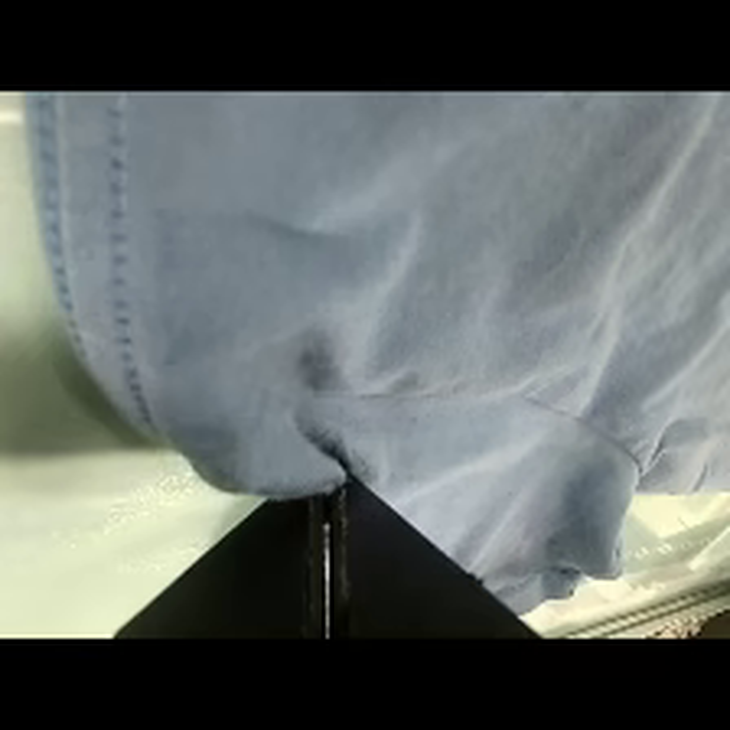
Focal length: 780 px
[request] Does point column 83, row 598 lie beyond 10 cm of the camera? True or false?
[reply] true
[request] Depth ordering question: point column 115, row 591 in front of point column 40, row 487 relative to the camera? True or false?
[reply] false
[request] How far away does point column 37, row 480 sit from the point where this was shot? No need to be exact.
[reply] Roughly 13 cm.
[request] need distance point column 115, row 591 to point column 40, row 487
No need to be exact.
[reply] The distance is about 4 cm.
